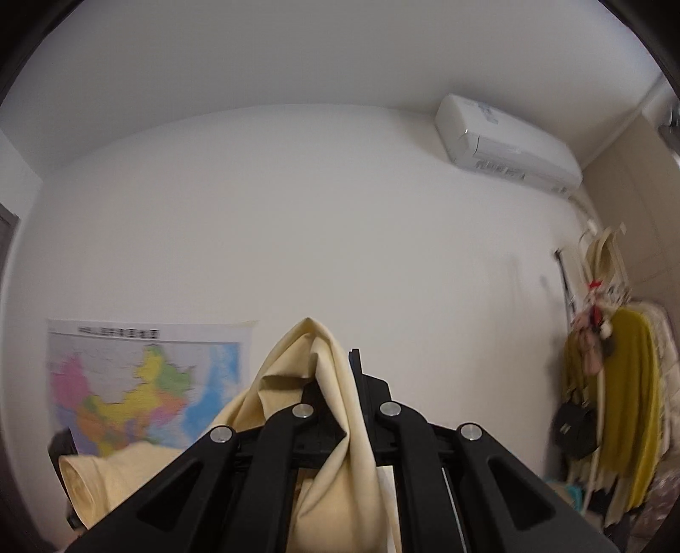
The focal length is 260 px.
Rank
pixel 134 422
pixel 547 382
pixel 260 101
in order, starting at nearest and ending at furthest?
pixel 134 422 < pixel 547 382 < pixel 260 101

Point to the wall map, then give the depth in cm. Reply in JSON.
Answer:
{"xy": [144, 383], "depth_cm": 57.8}

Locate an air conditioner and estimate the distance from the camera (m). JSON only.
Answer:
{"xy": [505, 145], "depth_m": 0.823}

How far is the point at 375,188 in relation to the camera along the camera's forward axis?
87.2 centimetres

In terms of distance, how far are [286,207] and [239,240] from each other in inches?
7.26

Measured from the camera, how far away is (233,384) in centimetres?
64.0

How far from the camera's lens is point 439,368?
0.70 m

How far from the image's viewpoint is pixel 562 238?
0.94 m

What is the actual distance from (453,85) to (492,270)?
2.874 ft

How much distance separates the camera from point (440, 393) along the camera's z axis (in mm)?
680

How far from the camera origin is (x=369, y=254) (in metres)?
0.79

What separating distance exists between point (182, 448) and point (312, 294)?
0.60 meters

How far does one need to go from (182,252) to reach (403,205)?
29.86 inches

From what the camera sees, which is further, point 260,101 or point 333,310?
point 260,101

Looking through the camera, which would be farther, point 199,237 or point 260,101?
point 260,101

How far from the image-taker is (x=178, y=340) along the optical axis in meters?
0.65

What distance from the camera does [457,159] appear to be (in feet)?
3.07

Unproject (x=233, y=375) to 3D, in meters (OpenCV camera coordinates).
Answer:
(-0.294, 0.234, 0.648)

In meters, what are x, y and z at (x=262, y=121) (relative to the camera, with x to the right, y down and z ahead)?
(-0.334, -0.722, 0.921)
